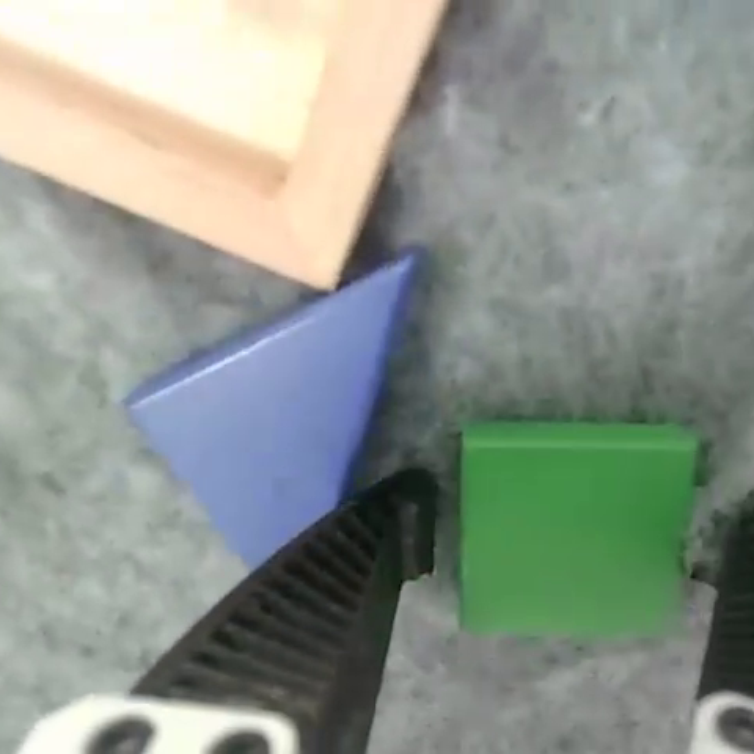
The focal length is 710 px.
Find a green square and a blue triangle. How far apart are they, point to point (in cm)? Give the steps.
Green square: at (578, 527), depth ≈ 11.1 cm
Blue triangle: at (280, 415), depth ≈ 10.3 cm
Difference across the image ≈ 4.8 cm
Depth difference = 11.1 − 10.3 = 0.8 cm
Distance = √(difference across the image² + depth difference²) = √(4.8² + 0.8²) = 4.9 cm
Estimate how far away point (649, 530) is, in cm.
11.2
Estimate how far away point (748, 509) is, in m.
0.115
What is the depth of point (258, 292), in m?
0.105
